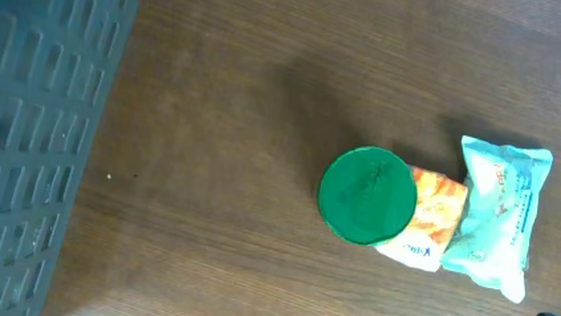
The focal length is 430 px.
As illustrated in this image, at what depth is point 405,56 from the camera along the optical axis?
0.367 metres

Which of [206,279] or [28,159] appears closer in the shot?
[28,159]

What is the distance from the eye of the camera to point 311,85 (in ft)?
1.213

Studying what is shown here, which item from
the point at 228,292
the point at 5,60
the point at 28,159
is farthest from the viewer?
the point at 228,292

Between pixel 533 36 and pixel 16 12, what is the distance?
1.228 feet

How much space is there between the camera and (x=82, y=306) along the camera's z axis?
14.51 inches

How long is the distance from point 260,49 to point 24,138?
0.624 feet

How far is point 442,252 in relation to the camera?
0.326 metres

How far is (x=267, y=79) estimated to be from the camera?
1.220ft

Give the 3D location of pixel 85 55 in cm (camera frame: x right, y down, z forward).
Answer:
(-13.0, -6.8, 30.7)

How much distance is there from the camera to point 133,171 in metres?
0.373

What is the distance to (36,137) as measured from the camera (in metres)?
0.271

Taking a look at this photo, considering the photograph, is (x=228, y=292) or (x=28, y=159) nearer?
(x=28, y=159)

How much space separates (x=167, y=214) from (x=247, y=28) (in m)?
0.170

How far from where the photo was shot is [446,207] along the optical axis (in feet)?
1.066

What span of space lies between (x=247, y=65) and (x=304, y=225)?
0.468 ft

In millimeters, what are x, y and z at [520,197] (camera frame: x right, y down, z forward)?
(190, 31, 323)

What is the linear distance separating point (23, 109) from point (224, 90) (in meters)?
0.158

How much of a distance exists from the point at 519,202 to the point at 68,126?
1.115 feet

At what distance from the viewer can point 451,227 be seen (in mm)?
324

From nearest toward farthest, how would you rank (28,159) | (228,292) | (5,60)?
(5,60)
(28,159)
(228,292)

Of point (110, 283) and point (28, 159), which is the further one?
point (110, 283)

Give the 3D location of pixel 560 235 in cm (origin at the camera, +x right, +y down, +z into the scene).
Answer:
(24.4, 6.7, 35.0)
